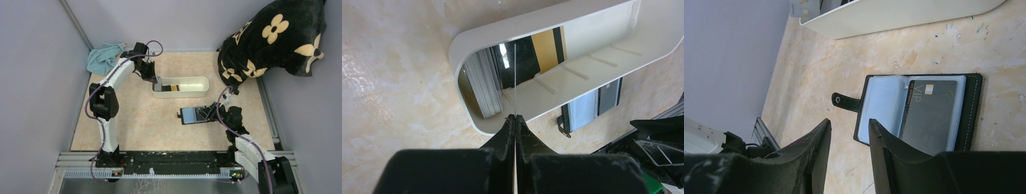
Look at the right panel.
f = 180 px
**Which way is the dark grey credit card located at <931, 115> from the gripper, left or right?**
Going by the photo, right.

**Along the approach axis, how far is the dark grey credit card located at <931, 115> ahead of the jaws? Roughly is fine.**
Around 2 cm to go.

